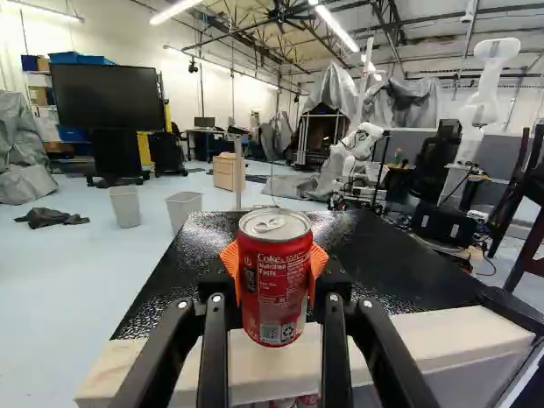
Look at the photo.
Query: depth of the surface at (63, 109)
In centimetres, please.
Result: 320.2
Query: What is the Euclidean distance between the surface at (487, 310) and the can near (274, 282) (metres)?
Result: 0.283
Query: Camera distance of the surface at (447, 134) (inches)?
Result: 76.5
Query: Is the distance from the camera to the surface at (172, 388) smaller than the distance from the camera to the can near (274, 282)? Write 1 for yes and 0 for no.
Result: 1
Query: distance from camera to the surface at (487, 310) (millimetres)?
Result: 235
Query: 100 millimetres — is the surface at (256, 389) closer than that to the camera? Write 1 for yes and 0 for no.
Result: 0
